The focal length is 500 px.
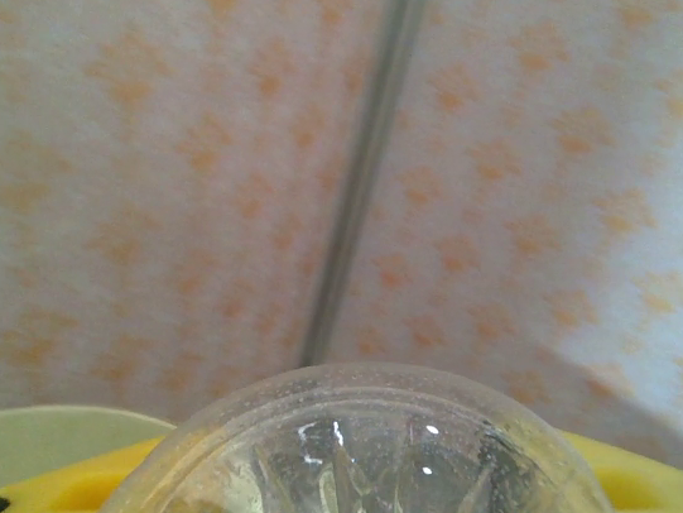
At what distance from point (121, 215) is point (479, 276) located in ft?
1.352

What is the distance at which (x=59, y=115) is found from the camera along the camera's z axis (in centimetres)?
28.6

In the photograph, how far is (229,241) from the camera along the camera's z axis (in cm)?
48.2

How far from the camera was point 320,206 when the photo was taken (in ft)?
1.989

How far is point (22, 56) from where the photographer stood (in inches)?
10.09

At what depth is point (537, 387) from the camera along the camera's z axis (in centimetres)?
60.6

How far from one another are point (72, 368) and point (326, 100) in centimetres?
34.0

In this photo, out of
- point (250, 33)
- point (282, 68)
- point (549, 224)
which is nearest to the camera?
point (250, 33)

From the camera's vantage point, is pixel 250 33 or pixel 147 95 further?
pixel 250 33

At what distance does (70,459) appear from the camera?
294 millimetres

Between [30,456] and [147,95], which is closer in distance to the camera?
[30,456]

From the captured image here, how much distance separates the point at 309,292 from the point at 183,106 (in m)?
0.375

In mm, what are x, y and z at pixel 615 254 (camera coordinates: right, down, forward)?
(288, -2, 516)

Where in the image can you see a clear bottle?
(352, 452)

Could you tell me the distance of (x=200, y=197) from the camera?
0.420 meters

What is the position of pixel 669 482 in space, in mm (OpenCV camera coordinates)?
(44, 30, 66)

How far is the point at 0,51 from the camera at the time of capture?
247mm

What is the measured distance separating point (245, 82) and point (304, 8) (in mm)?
87
